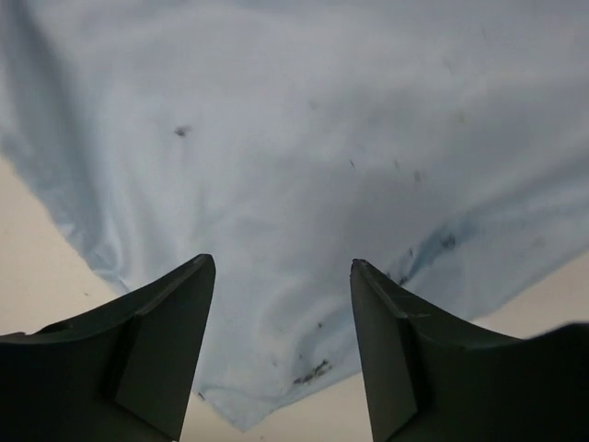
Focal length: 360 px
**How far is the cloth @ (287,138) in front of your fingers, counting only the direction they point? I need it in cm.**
14.5

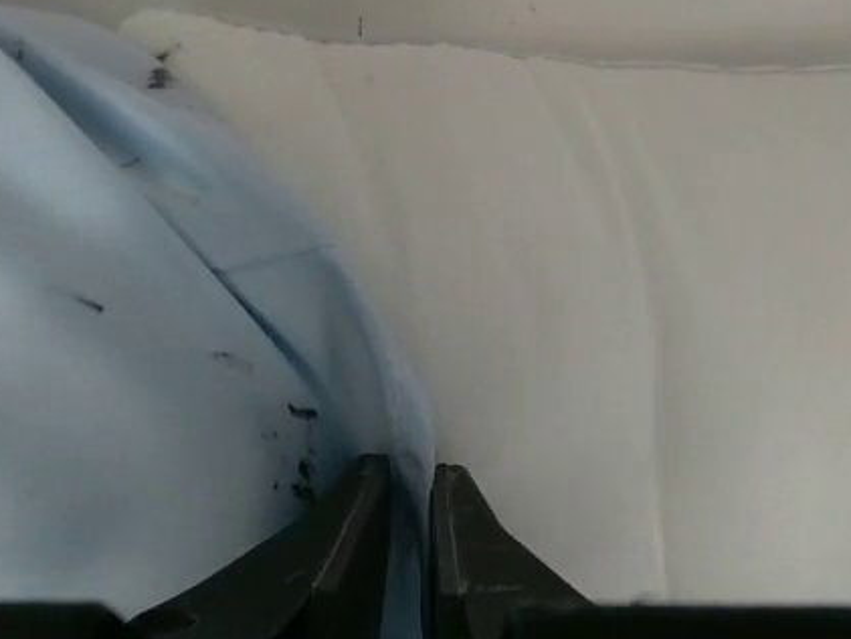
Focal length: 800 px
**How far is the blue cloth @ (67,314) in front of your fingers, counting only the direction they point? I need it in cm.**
2.1

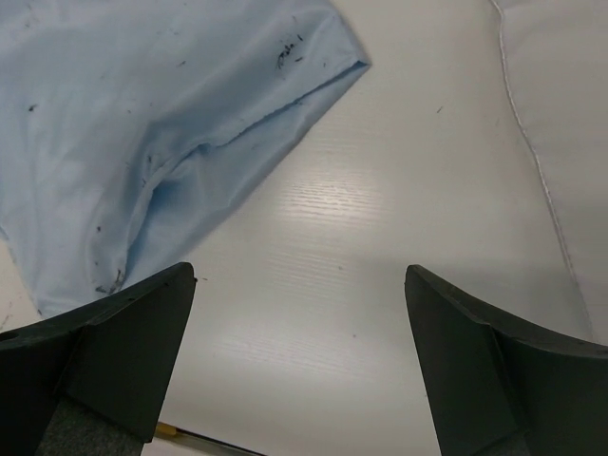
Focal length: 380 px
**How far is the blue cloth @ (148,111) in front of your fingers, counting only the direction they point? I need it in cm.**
23.8

